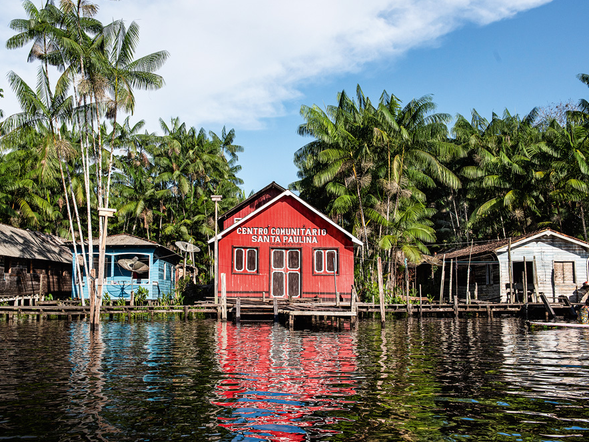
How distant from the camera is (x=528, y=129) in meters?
48.7

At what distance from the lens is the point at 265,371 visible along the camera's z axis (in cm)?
1262

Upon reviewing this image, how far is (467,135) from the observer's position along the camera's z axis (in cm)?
4911

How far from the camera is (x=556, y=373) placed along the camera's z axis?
1263 centimetres

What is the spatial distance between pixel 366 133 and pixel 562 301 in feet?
56.0

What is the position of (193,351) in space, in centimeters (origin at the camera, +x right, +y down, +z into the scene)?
(-300, 388, 1624)

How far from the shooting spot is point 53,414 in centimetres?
864

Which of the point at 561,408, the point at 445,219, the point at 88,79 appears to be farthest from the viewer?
the point at 445,219

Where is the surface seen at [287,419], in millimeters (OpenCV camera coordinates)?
(-108, 3038, 8380)

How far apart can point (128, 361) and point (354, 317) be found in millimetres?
14979

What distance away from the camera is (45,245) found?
3899 centimetres

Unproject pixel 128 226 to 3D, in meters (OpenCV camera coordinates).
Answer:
(-16.98, 0.55, 55.94)

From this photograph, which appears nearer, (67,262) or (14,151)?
(67,262)

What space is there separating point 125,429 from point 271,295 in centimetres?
2439

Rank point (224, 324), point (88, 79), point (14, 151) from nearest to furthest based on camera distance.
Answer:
point (224, 324) < point (88, 79) < point (14, 151)

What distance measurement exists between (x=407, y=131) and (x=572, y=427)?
3222cm

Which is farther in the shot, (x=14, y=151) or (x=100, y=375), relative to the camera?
(x=14, y=151)

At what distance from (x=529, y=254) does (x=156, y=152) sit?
33.9m

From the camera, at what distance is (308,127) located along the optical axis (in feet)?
127

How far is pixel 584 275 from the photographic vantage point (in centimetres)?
3612

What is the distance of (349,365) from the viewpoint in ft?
44.8

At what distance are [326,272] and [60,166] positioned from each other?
17.4 meters

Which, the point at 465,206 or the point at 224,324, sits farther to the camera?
the point at 465,206
